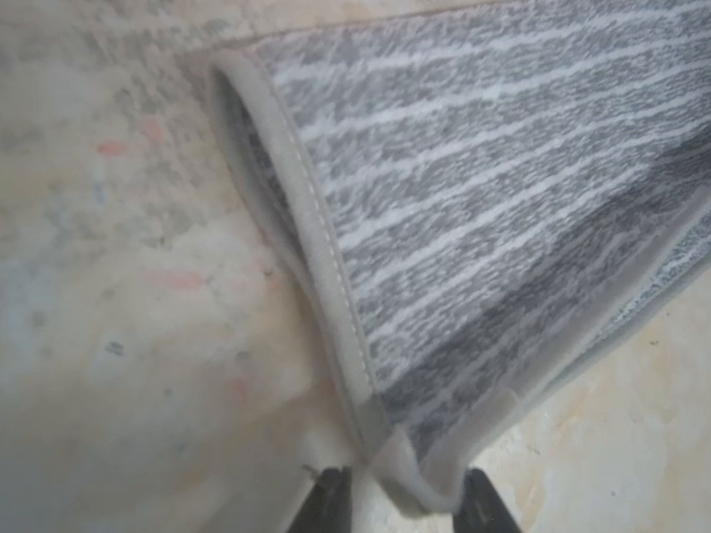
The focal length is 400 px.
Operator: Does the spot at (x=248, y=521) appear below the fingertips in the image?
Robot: Yes.
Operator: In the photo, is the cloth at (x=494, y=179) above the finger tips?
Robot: Yes.
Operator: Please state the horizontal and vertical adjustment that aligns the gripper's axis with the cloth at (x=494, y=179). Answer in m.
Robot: Go 0.034 metres to the right and 0.048 metres up.
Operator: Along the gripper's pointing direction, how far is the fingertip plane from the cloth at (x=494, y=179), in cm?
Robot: 5.8 centimetres more.
